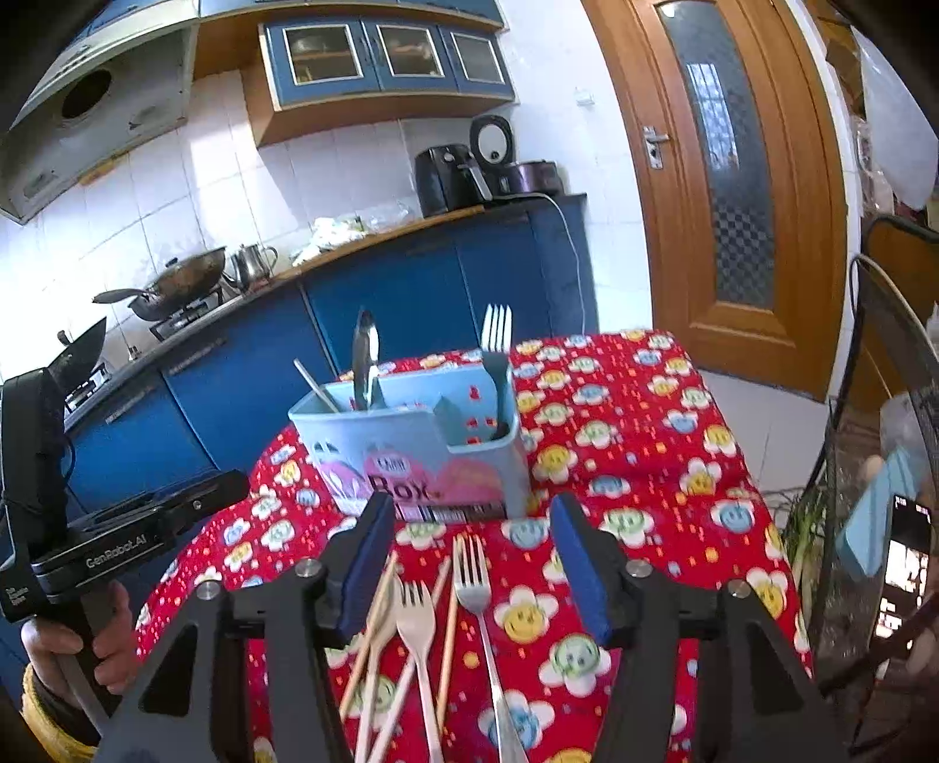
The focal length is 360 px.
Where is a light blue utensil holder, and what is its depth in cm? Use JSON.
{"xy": [425, 449], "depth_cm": 25.6}
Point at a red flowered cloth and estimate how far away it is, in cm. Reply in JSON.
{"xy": [624, 425], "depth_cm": 32.9}
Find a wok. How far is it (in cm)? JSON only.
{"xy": [187, 279], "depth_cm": 64.1}
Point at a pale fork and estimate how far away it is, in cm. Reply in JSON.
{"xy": [497, 324], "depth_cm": 26.6}
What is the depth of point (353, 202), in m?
1.196
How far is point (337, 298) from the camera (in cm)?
79.4
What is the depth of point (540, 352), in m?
0.504
